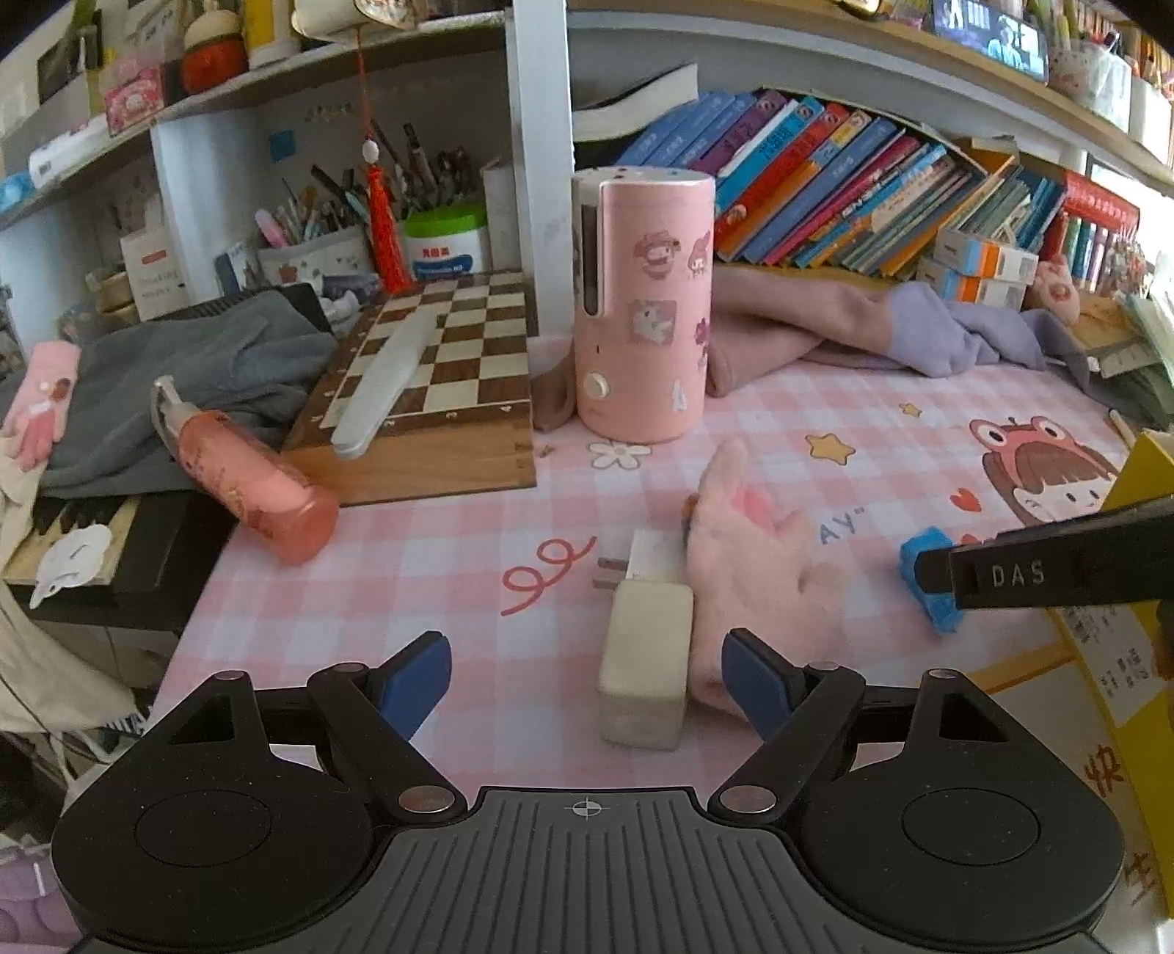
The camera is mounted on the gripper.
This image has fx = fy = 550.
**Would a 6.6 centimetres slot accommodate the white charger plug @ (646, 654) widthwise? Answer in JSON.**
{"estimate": true}

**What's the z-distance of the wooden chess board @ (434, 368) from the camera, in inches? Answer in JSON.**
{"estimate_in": 13.0}

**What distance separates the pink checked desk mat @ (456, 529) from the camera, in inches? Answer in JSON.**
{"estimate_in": 11.2}

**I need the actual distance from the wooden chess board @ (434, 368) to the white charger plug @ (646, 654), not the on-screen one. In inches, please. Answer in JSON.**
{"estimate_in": 9.3}

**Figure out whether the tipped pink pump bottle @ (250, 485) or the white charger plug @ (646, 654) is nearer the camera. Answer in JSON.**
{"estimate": "white charger plug"}

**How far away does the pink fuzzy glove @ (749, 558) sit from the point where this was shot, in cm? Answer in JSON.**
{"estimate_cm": 21.8}

